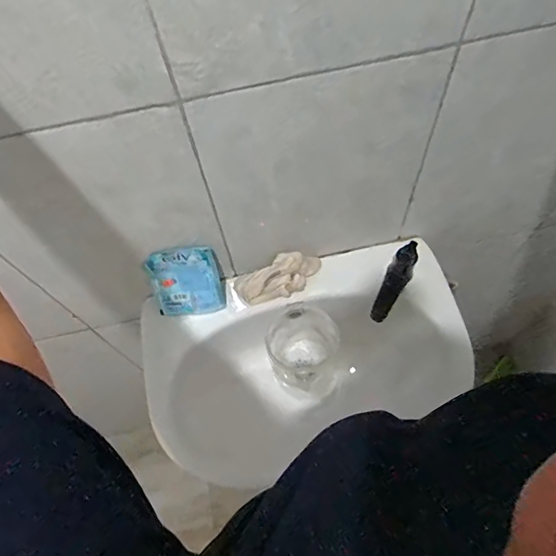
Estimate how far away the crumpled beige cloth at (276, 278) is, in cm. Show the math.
Opposite edges: (239, 299), (318, 257)
Physical span ≈ 12.5 cm
Apparent span = sqrt((318 - 239)^2 + (299 - 257)^2) = 89 px
Focal length ≈ 460 px
Distance from the camera = focal length * physical span / apparent span = 460 * 12.5 / 89 = 64.6 cm
